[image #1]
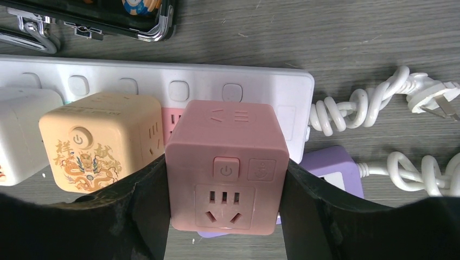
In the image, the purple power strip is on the right.
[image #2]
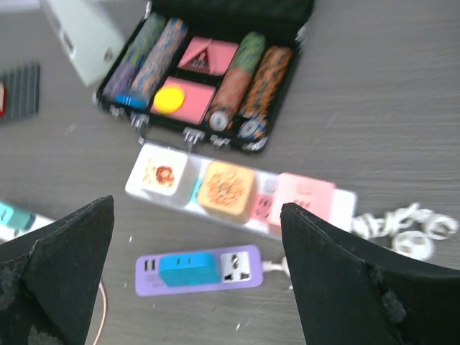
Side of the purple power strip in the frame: left.
